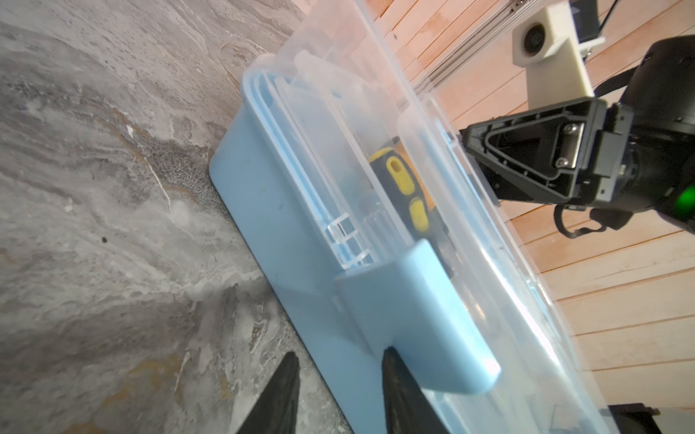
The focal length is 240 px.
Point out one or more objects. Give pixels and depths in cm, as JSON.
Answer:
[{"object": "blue latch", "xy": [413, 319], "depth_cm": 8.1}]

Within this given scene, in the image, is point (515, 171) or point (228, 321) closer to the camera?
point (228, 321)

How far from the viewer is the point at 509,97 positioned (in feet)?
2.153

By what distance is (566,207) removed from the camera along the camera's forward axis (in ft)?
0.664

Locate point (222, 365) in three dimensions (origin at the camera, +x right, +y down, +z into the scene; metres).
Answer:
(-0.061, 0.069, 0.126)

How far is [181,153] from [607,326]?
83.0cm

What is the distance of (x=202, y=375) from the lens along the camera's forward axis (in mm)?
119

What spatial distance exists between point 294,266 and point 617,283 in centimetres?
74.5

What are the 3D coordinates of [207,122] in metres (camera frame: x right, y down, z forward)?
(-0.101, -0.071, 0.184)

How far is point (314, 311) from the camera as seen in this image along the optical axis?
0.477ft

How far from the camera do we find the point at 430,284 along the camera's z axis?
75mm

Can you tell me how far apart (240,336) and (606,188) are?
10.11 inches

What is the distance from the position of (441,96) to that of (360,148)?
2.597 feet

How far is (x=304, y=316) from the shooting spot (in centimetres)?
15.3

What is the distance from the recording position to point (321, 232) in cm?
11.5

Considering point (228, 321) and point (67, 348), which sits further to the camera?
point (228, 321)

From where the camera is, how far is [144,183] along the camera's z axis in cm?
13.6

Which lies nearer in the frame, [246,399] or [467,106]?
[246,399]
